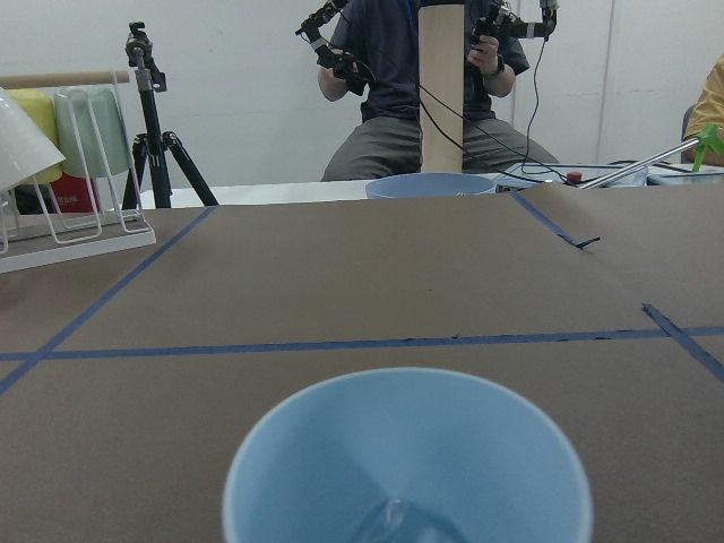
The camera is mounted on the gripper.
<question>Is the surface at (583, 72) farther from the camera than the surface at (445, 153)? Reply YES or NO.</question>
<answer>YES</answer>
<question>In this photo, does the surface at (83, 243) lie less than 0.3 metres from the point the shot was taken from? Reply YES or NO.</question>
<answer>NO</answer>
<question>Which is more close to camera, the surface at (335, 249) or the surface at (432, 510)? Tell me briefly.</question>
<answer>The surface at (432, 510) is in front.</answer>
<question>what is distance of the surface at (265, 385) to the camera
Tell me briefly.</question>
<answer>Estimated at 0.296 metres.</answer>
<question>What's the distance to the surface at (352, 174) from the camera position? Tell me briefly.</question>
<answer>I'd estimate 1.403 metres.</answer>
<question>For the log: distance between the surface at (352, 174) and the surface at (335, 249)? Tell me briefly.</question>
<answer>Roughly 0.918 metres.</answer>
